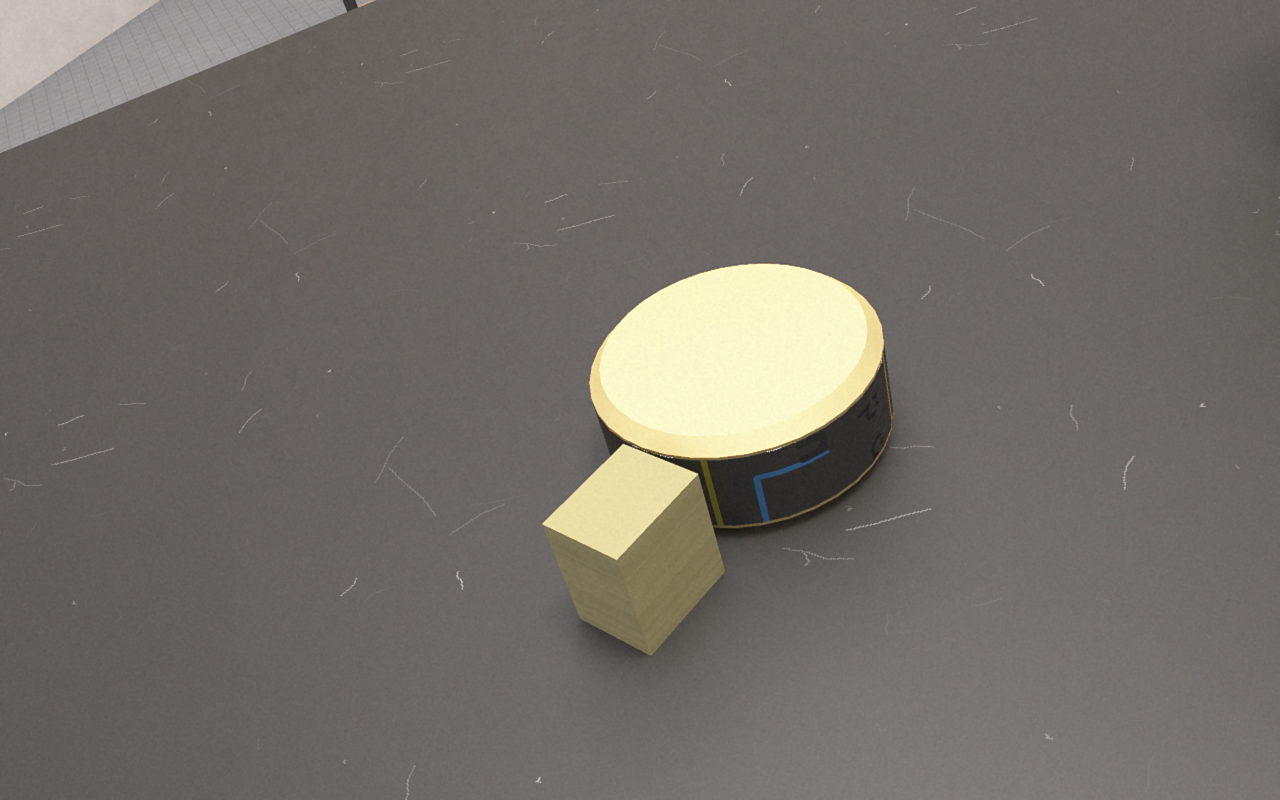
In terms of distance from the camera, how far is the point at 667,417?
0.340 metres

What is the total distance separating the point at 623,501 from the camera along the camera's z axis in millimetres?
316

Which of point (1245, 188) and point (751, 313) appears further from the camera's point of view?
point (1245, 188)

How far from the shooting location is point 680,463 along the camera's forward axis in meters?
0.335

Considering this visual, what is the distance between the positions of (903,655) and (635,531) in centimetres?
7.2

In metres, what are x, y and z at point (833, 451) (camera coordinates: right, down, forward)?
(0.052, 0.014, 0.337)

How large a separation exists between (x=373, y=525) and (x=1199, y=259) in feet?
0.886

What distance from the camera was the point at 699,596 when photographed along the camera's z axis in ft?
1.097

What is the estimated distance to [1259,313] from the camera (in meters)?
0.369

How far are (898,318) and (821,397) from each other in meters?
0.086

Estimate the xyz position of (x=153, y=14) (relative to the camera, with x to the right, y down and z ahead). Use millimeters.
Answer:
(-1102, -873, 2854)

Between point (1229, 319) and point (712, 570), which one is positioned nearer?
point (712, 570)

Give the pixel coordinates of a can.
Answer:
(750, 388)

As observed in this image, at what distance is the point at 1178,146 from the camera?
0.443 m

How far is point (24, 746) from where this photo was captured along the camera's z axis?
0.351m

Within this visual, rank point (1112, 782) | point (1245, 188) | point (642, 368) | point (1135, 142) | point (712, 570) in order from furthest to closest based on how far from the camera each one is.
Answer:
1. point (1135, 142)
2. point (1245, 188)
3. point (642, 368)
4. point (712, 570)
5. point (1112, 782)

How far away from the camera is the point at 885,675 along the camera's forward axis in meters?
0.304

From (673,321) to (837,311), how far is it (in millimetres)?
48
